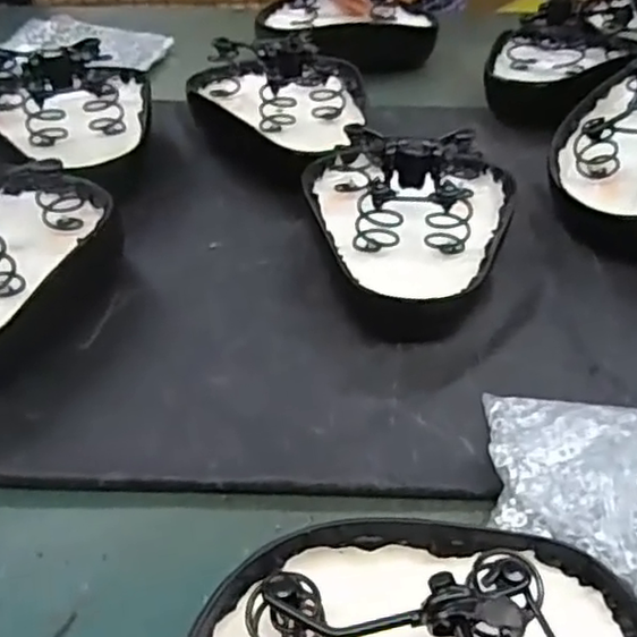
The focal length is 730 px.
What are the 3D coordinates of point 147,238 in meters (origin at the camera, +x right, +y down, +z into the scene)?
(-0.188, -0.083, 0.834)

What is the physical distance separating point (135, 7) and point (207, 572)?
6.811ft

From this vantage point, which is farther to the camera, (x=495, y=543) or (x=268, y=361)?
(x=268, y=361)

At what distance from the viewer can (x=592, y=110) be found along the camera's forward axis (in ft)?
2.867

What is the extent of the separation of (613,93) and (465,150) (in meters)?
0.229

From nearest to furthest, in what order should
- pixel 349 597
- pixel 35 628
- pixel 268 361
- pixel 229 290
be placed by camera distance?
pixel 349 597 < pixel 35 628 < pixel 268 361 < pixel 229 290

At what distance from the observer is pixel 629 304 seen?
0.734 m

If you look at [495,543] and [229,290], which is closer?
[495,543]

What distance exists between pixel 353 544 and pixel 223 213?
0.510 metres

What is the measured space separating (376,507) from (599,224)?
0.452 m

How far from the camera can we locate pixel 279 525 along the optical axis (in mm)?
548

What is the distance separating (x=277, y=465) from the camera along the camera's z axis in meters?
0.577

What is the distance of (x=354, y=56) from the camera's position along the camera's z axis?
119.8 cm

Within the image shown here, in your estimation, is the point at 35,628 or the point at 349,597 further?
the point at 35,628

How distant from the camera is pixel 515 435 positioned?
0.566 meters

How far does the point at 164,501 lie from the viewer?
0.557m

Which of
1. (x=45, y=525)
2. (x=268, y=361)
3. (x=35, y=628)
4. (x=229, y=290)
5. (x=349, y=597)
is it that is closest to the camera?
(x=349, y=597)

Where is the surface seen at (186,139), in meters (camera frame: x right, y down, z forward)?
(-0.169, -0.224, 0.985)

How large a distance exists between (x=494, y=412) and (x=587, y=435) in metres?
0.080

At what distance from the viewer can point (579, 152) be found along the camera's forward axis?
81.8 cm

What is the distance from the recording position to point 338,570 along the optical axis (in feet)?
1.453

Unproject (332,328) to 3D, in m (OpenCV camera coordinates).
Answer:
(0.014, 0.013, 0.701)

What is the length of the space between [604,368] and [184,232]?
1.543 ft
